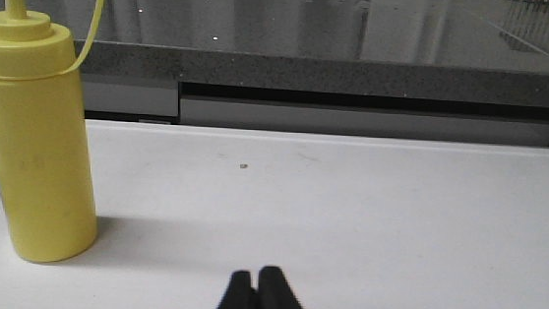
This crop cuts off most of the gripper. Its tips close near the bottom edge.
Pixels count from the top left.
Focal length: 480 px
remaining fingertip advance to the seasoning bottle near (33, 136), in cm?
20.1

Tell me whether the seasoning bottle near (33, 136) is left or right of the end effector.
left

